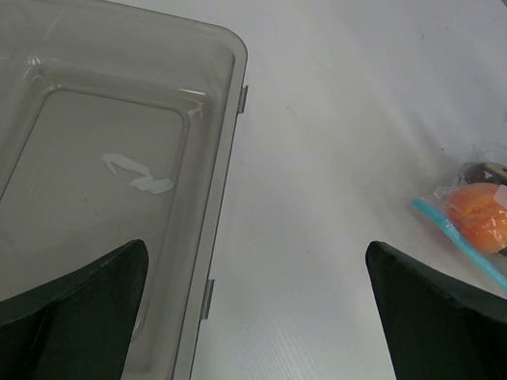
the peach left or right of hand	right
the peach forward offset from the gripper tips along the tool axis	0.171 metres
